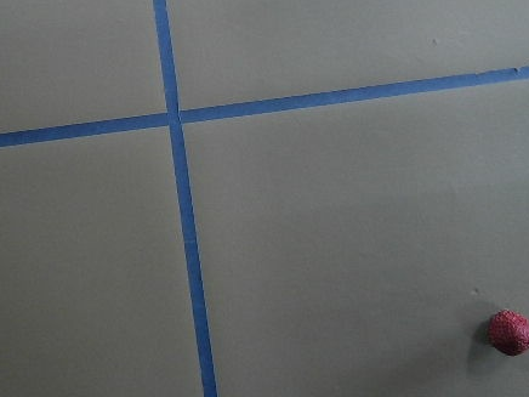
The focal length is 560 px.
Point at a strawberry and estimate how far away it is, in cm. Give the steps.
Position in the image: (510, 332)
Edge pixels: (501, 351), (519, 314)
Apparent size = √((519 - 501)² + (351 - 314)²) = 41 px
Actual size ≈ 2.9 cm
Distance from the camera = focal length · actual size / apparent size = 560 · 2.9 / 41 = 39.6 cm
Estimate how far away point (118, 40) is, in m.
0.42
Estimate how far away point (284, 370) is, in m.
0.41
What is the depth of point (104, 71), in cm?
42.2
